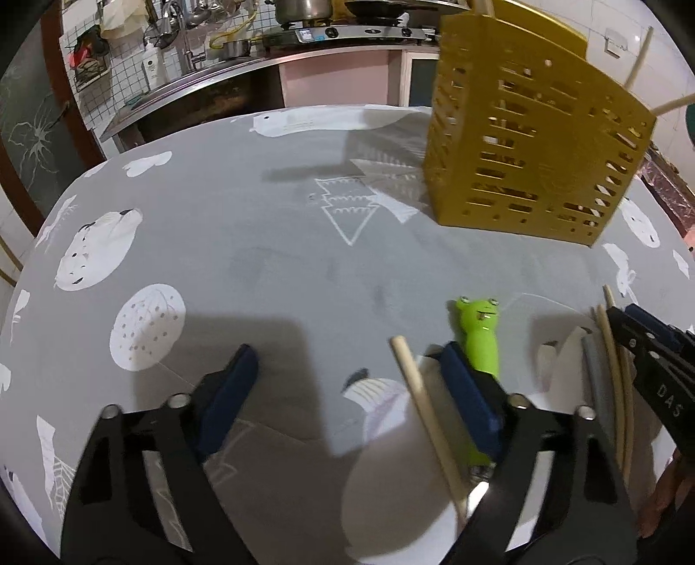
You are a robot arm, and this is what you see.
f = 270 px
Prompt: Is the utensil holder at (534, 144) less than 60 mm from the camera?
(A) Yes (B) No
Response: B

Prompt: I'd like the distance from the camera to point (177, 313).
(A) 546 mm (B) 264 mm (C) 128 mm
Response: C

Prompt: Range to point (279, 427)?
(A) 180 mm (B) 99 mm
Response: B

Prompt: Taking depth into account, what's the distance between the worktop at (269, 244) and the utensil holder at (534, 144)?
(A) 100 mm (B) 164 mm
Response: B

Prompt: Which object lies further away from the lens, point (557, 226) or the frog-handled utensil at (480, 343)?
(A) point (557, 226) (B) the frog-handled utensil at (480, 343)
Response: A

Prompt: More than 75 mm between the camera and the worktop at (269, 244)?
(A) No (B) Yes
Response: B

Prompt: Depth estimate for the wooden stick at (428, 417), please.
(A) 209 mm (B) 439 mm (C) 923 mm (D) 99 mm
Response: D

